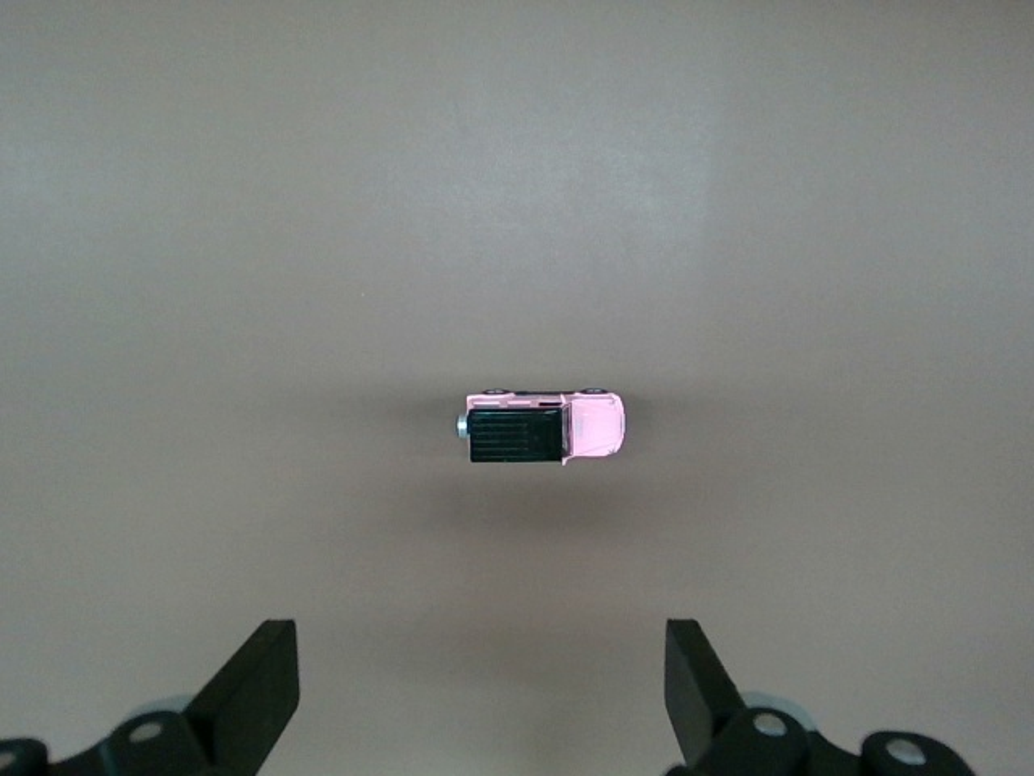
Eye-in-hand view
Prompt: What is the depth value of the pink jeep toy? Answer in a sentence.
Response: That's 469 mm.

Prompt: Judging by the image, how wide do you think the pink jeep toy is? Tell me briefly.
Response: About 52 mm.

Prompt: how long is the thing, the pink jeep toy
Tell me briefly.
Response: Estimated 128 mm.

